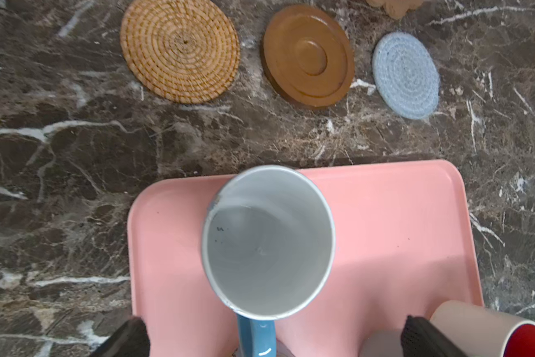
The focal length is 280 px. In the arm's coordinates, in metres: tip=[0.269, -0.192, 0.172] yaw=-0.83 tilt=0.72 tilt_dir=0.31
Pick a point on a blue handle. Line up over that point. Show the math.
Blue handle: at (255, 331)
Going straight down, the gripper lands at: (234, 298)
Gap right in the picture ~ 0.016 m
Gap up in the picture ~ -0.020 m
Picture right, in the arm's axes = (cos(yaw), sin(yaw)) = (cos(-0.83), sin(-0.83)) = (0.675, -0.738)
Picture up, in the arm's axes = (-sin(yaw), cos(yaw)) = (0.738, 0.675)
Move = gap right * picture right + gap up * picture up = 0.016 * (0.675, -0.738) + (-0.020) * (0.738, 0.675) = (-0.004, -0.025) m
Goal = tip + move = (0.269, -0.192) + (-0.004, -0.025) = (0.265, -0.217) m
Length of the move = sqrt((-0.004)**2 + (-0.025)**2) = 0.025 m
Lined up already (within 0.02 m)? 0.025 >= 0.02, so no
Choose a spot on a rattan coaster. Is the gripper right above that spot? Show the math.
Rattan coaster: at (178, 36)
Going straight down, the gripper lands at: (234, 298)
Gap right in the picture ~ -0.035 m
Gap up in the picture ~ 0.203 m
Picture right, in the arm's axes = (cos(yaw), sin(yaw)) = (cos(-0.83), sin(-0.83)) = (0.675, -0.738)
Picture up, in the arm's axes = (-sin(yaw), cos(yaw)) = (0.738, 0.675)
Move = gap right * picture right + gap up * picture up = -0.035 * (0.675, -0.738) + 0.203 * (0.738, 0.675) = (0.126, 0.163) m
Goal = tip + move = (0.269, -0.192) + (0.126, 0.163) = (0.395, -0.029) m
Length of the move = sqrt(0.126**2 + 0.163**2) = 0.206 m
Lined up (within 0.02 m)? 0.206 >= 0.02, so no
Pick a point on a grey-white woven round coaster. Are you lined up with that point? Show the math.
Grey-white woven round coaster: at (403, 67)
Going straight down, the gripper lands at: (234, 298)
Gap right in the picture ~ 0.233 m
Gap up in the picture ~ 0.224 m
Picture right, in the arm's axes = (cos(yaw), sin(yaw)) = (cos(-0.83), sin(-0.83)) = (0.675, -0.738)
Picture up, in the arm's axes = (-sin(yaw), cos(yaw)) = (0.738, 0.675)
Move = gap right * picture right + gap up * picture up = 0.233 * (0.675, -0.738) + 0.224 * (0.738, 0.675) = (0.323, -0.021) m
Goal = tip + move = (0.269, -0.192) + (0.323, -0.021) = (0.592, -0.213) m
Length of the move = sqrt(0.323**2 + (-0.021)**2) = 0.324 m
Lined up (within 0.02 m)? 0.324 >= 0.02, so no
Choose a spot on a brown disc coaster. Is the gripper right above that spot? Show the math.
Brown disc coaster: at (307, 51)
Going straight down, the gripper lands at: (234, 298)
Gap right in the picture ~ 0.098 m
Gap up in the picture ~ 0.215 m
Picture right, in the arm's axes = (cos(yaw), sin(yaw)) = (cos(-0.83), sin(-0.83)) = (0.675, -0.738)
Picture up, in the arm's axes = (-sin(yaw), cos(yaw)) = (0.738, 0.675)
Move = gap right * picture right + gap up * picture up = 0.098 * (0.675, -0.738) + 0.215 * (0.738, 0.675) = (0.225, 0.073) m
Goal = tip + move = (0.269, -0.192) + (0.225, 0.073) = (0.494, -0.119) m
Length of the move = sqrt(0.225**2 + 0.073**2) = 0.237 m
Lined up (within 0.02 m)? 0.237 >= 0.02, so no
